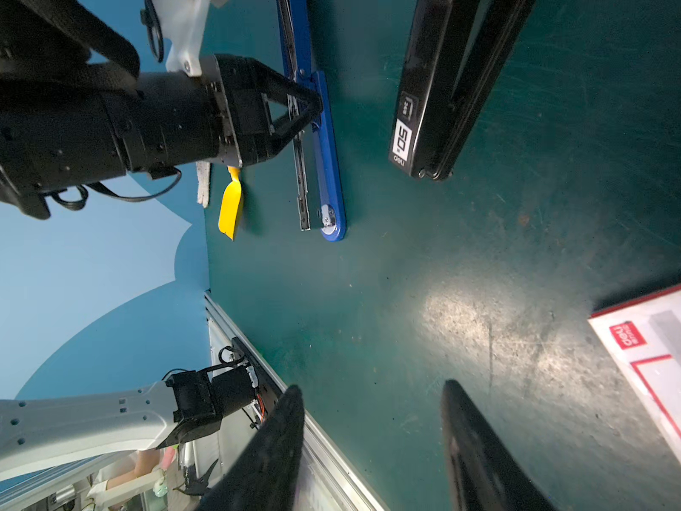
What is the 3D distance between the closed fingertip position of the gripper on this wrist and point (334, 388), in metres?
0.263

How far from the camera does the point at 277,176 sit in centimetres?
37.2

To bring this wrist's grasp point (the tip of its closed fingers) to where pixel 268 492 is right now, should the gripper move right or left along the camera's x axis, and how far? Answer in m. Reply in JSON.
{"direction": "left", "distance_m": 0.026}

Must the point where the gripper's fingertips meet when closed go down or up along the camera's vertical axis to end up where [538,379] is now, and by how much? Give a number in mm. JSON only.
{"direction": "down", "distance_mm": 23}

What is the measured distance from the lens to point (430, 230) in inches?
7.90

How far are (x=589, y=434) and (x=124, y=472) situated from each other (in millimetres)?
1084

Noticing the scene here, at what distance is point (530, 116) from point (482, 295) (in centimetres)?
10.1

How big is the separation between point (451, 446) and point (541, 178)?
13.1 cm

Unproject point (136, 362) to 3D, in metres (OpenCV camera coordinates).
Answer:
(-0.465, 0.227, 0.727)

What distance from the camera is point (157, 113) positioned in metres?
0.181

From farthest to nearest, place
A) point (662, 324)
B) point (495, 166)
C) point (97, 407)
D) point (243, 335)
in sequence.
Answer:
point (243, 335) → point (97, 407) → point (495, 166) → point (662, 324)

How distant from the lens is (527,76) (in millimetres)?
136

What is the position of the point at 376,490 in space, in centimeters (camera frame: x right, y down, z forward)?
(3.9, 22.4, 30.8)

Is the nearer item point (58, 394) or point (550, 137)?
point (550, 137)

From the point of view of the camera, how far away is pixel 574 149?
126 mm

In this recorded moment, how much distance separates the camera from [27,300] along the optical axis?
0.591 meters

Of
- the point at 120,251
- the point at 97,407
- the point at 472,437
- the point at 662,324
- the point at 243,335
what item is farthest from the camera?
the point at 120,251

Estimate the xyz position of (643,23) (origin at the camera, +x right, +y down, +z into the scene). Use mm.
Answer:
(125, -89, 100)

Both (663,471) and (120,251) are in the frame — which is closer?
(663,471)

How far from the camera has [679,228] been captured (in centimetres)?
10.4

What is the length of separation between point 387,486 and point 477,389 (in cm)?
16.7

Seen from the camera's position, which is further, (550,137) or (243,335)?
(243,335)

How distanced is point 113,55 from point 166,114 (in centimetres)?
3.5

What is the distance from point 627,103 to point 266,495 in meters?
0.187

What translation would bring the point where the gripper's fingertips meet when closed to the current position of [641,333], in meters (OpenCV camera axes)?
(0.119, -0.013, 0.015)

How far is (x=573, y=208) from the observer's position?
0.430 ft

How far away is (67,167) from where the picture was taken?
0.567ft
